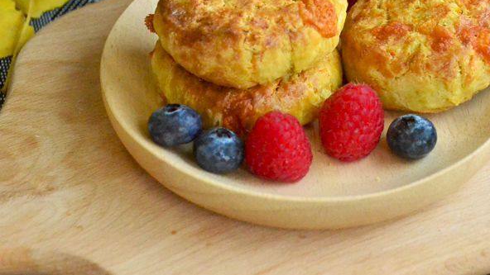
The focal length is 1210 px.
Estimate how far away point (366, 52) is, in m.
0.42
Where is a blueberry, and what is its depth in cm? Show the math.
Position in the image: (174, 125)
Endpoints: (147, 128), (201, 121)
Apparent size = √((201 - 147)² + (128 - 121)²) = 54 px
Actual size ≈ 1.8 cm
Depth = focal length · actual size / apparent size = 1210 · 1.8 / 54 = 40.3 cm
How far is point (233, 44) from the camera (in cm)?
39.9
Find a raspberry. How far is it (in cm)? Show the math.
Position in the image: (351, 122)
Endpoints: (341, 160), (362, 85)
Apparent size = √((362 - 341)² + (160 - 85)²) = 78 px
Actual size ≈ 2.6 cm
Depth = focal length · actual size / apparent size = 1210 · 2.6 / 78 = 40.3 cm
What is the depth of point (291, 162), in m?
0.39
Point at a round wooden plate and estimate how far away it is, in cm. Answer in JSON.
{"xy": [326, 175], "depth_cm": 40.3}
